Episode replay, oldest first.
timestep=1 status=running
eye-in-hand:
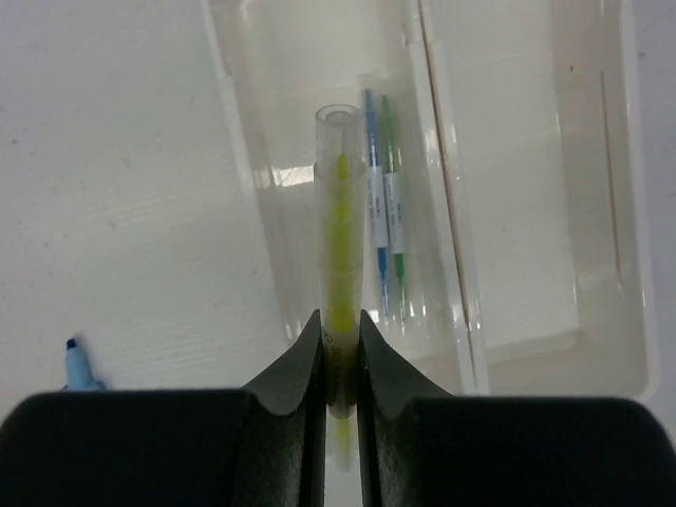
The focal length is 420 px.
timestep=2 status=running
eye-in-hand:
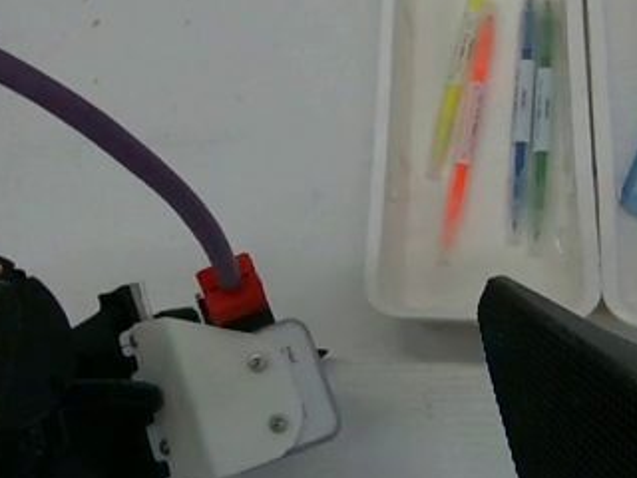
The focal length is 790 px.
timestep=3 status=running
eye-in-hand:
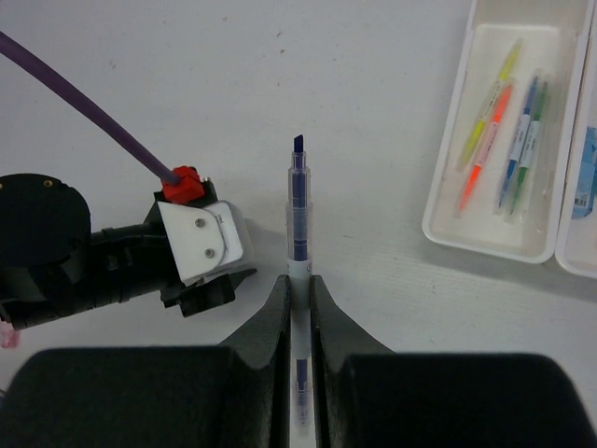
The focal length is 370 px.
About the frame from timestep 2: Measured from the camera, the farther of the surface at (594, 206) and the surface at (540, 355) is the surface at (594, 206).
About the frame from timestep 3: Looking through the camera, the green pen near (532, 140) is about 0.344 metres away.
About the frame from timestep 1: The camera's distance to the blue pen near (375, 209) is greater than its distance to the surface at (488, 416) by 0.219 metres.
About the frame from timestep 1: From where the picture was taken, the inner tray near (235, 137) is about 0.195 metres away.
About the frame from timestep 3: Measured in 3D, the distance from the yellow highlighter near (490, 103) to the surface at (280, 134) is 0.226 metres.
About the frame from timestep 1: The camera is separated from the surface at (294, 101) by 0.245 metres.
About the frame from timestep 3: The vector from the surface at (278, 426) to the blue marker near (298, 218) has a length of 0.079 metres.
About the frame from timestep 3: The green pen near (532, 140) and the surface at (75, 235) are 0.380 metres apart.
